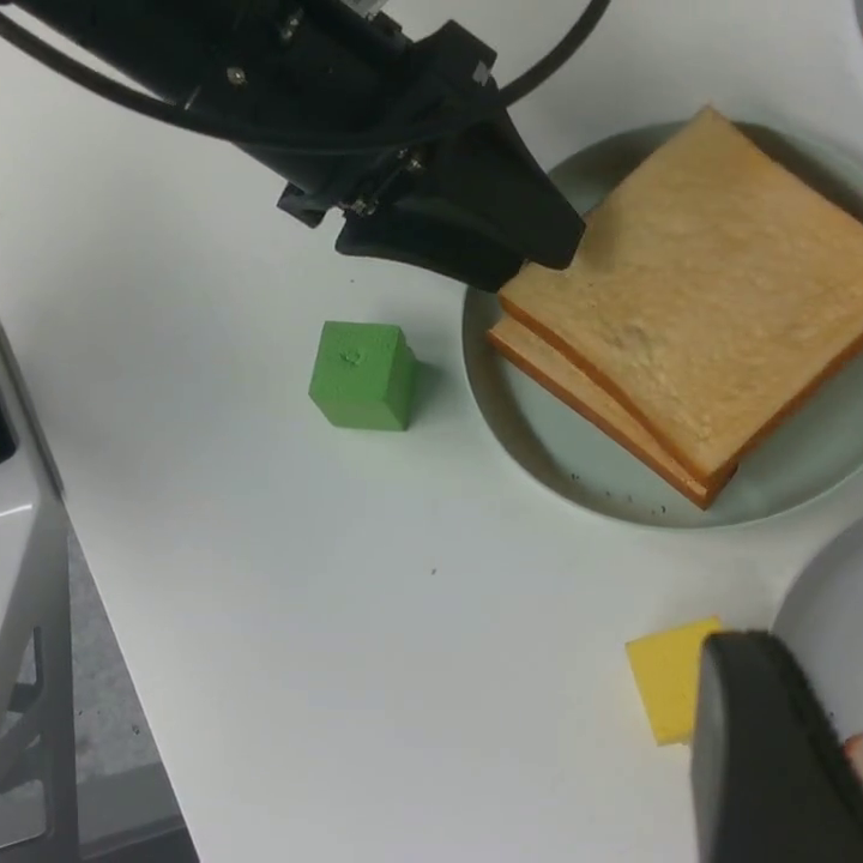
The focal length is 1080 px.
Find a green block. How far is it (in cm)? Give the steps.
Position in the image: (367, 363)
Edges: (358, 429), (368, 324)
Size in pixels = √((368 − 358)² + (429 − 324)²) = 105 px
Real size ≈ 4.5 cm
Distance = focal length × real size ÷ size in pixels = 1080 × 4.5 ÷ 105 = 46.3 cm
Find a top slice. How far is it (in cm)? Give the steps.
Position in the image: (729, 285)
Edges: (606, 387), (820, 197)
Size in pixels = √((820 − 606)² + (387 − 197)²) = 286 px
Real size ≈ 11.0 cm
Distance = focal length × real size ÷ size in pixels = 1080 × 11.0 ÷ 286 = 41.5 cm
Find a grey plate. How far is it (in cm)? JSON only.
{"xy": [862, 627], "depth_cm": 39.8}
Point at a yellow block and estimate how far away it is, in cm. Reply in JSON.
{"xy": [665, 655], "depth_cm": 37.9}
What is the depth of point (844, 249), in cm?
40.9
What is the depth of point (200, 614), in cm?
46.1
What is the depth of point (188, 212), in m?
0.542
